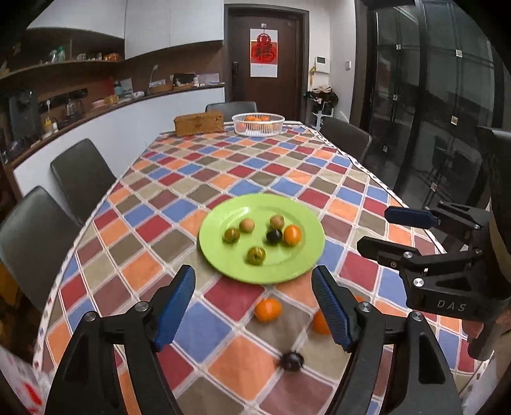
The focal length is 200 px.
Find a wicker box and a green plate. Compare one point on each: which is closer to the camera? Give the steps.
Wicker box: pixel (199, 124), depth ≈ 88.2 cm
Green plate: pixel (300, 271), depth ≈ 27.3 cm
Depths: 27.3 < 88.2
Closer: green plate
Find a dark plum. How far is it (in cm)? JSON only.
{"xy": [292, 361], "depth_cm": 17.2}
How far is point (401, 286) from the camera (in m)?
0.255
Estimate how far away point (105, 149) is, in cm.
103.0
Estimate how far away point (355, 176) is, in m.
0.563
